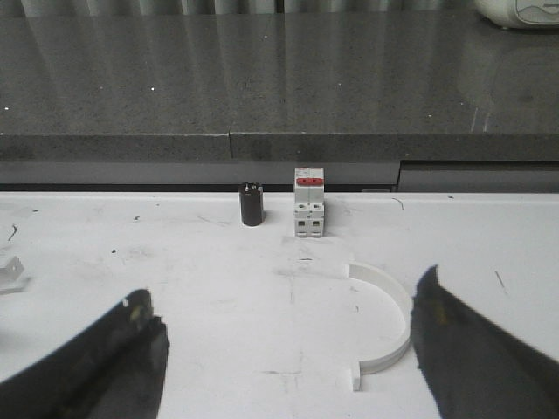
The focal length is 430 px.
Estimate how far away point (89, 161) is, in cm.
59.7
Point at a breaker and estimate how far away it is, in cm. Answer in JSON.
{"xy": [307, 201], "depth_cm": 51.5}
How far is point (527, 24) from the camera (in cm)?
82.9
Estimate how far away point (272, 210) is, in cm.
57.7
